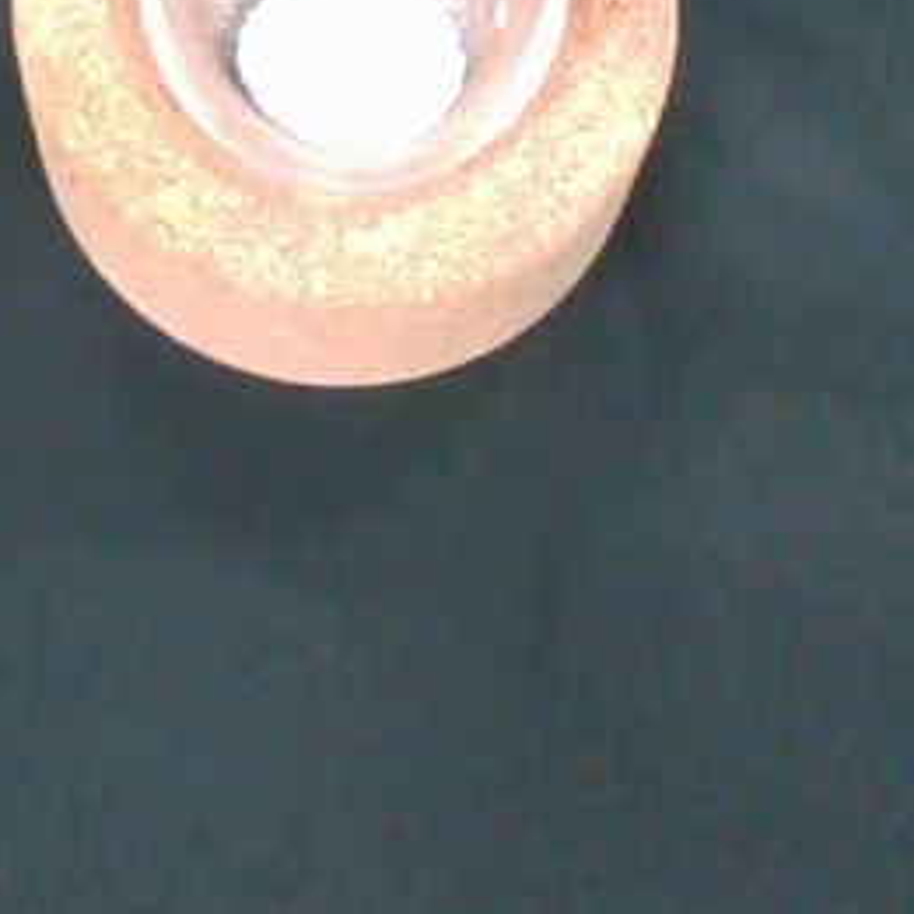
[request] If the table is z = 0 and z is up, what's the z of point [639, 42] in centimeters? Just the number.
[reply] 2.8
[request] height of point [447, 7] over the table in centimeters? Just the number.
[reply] 4.0
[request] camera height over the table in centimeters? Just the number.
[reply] 25.8
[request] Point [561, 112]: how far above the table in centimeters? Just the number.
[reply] 2.9
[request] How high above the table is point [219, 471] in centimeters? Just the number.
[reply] 0.0
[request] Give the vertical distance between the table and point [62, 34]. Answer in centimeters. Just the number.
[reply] 2.9
